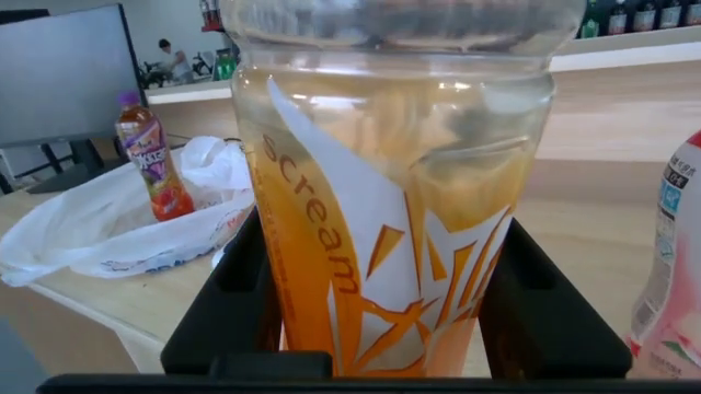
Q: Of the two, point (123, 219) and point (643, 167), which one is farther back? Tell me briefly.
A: Farther: point (123, 219)
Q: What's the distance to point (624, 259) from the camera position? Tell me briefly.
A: Depth: 36.4 centimeters.
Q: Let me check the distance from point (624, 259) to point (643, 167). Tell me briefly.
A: ~21.2 centimeters
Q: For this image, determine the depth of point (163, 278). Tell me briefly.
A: 47.0 centimeters or so.
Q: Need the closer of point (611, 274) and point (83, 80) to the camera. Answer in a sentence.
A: Point (611, 274) is in front.
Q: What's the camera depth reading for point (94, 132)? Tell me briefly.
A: 87.5 centimeters or so.
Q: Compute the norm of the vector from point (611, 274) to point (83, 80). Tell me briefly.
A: Approximately 108.1 centimeters.
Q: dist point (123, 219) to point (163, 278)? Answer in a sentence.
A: My estimate is 25.0 centimeters.
